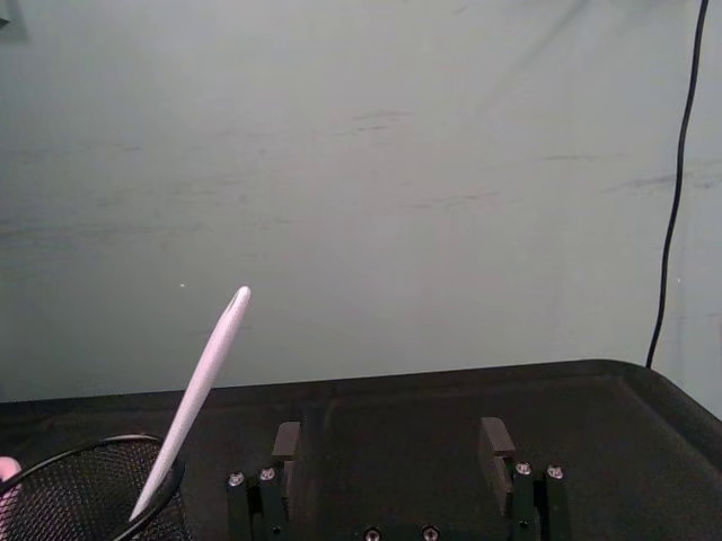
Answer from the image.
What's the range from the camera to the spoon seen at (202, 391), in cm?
About 19.2 cm.
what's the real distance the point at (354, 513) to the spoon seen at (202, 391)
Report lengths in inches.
About 6.7 in.
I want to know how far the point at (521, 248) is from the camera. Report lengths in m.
About 0.748 m.
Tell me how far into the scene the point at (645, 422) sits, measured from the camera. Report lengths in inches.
About 14.6 in.
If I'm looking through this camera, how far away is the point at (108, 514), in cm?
About 24.3 cm.
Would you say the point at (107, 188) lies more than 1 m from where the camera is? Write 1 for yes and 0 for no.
0
